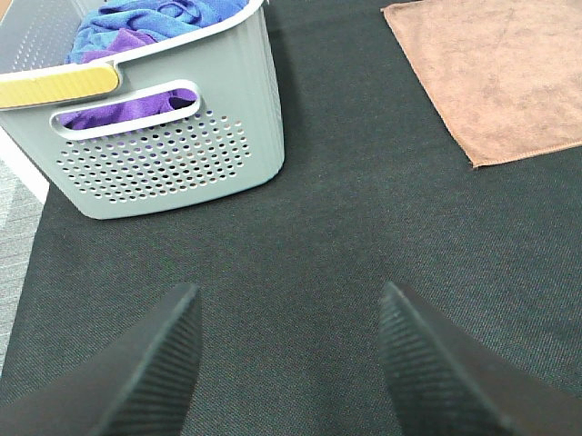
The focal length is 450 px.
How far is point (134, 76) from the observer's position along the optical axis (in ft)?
1.017

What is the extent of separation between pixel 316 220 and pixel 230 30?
0.647ft

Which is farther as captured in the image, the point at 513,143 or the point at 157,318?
the point at 513,143

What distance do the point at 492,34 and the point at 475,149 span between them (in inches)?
8.15

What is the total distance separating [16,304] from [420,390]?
0.448 metres

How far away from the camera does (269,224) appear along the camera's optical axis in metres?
0.446

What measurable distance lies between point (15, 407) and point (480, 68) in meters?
0.578

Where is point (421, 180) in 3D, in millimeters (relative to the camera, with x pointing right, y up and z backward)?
(133, 18, -453)

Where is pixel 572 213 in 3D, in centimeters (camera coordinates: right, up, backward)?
(25.3, -1.3, -40.5)

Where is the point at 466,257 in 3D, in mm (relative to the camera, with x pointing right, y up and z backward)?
(154, -52, -393)

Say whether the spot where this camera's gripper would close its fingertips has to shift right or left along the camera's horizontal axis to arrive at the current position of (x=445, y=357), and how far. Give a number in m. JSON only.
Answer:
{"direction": "right", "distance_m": 0.029}

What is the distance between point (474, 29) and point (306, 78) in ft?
0.750

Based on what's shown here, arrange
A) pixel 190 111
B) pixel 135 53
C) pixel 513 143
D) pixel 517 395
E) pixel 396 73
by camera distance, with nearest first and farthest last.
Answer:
pixel 517 395 < pixel 135 53 < pixel 190 111 < pixel 513 143 < pixel 396 73

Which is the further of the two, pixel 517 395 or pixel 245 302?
pixel 245 302

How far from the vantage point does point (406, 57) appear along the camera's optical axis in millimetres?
579

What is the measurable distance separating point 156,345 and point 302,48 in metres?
0.588

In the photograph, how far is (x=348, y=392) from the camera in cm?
33.8

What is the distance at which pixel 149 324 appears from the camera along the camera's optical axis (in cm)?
9.3

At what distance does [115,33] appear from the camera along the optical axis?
476 millimetres

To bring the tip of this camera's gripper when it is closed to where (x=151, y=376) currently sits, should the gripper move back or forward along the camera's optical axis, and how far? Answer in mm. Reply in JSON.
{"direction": "back", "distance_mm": 34}

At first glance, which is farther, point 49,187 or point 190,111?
point 49,187

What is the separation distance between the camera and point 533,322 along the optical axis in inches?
13.84

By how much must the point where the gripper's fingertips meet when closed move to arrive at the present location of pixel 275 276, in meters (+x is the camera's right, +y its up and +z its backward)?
(-0.012, -0.040, -0.287)

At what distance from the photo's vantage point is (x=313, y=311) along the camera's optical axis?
0.382 metres

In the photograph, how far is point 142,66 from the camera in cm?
30.7

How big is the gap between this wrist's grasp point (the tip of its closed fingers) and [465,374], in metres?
0.054

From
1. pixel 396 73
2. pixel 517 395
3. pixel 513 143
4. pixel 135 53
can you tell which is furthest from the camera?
pixel 396 73
